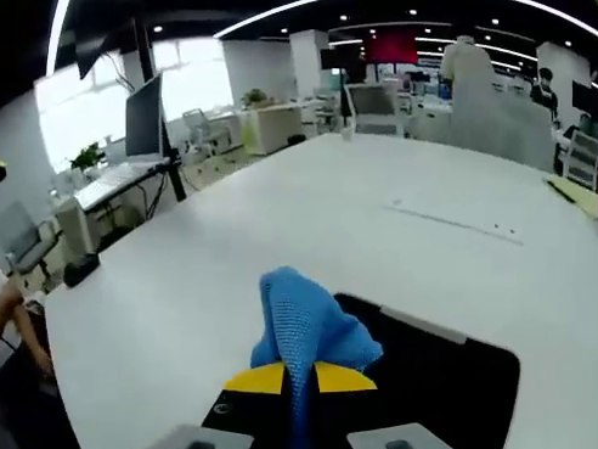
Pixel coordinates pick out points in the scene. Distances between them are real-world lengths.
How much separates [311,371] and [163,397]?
19.5cm

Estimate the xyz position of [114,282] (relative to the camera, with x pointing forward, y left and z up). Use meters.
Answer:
(0.354, 0.320, -0.094)

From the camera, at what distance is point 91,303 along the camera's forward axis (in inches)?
12.25

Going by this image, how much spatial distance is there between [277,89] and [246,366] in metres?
6.58

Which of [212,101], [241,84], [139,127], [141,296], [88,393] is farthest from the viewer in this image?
[241,84]

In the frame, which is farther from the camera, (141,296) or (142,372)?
(141,296)

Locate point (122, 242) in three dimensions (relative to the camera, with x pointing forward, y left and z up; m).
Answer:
(0.480, 0.399, -0.032)

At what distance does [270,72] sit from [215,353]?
658.0cm

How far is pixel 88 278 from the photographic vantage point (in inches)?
14.80

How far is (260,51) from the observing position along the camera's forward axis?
5189mm

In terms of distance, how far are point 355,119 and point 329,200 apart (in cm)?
193.3

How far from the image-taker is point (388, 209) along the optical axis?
444 mm

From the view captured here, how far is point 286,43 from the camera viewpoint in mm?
5660

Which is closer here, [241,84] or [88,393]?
[88,393]

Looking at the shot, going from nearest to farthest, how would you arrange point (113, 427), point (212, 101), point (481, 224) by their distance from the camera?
1. point (113, 427)
2. point (481, 224)
3. point (212, 101)

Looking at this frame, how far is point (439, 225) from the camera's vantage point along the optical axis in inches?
15.12

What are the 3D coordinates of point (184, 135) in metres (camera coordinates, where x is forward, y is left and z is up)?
(4.401, 2.177, 1.764)

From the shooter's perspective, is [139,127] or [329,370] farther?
[139,127]

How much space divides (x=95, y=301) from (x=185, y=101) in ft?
16.65

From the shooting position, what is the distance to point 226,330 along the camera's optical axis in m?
0.26

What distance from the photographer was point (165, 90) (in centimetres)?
394.1

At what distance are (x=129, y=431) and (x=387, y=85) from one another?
2.32 m

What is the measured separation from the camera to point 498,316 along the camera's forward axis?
0.699ft
